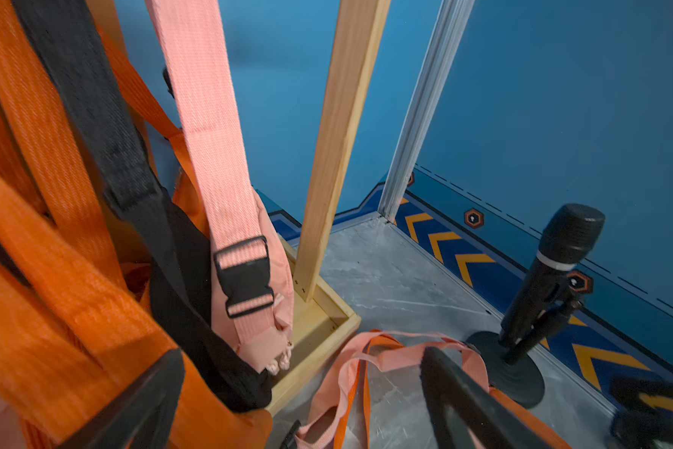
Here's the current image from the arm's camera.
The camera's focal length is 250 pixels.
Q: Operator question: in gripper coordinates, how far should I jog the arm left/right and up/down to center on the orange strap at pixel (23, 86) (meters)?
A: 0.140 m to the left, 0.085 m up
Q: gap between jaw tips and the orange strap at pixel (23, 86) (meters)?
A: 0.181 m
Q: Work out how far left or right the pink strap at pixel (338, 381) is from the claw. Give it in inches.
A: 1.8 in to the right
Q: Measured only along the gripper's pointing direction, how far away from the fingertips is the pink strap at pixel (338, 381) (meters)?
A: 0.150 m
